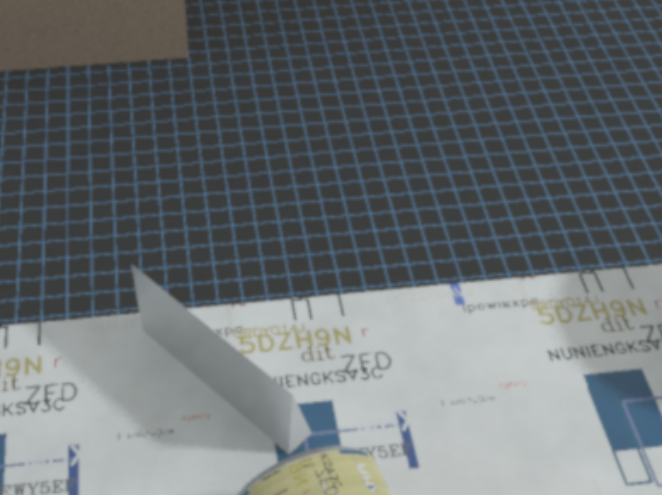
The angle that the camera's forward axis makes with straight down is 42 degrees.
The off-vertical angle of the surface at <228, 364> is 0 degrees.
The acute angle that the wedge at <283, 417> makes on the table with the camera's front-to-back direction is 53 degrees.
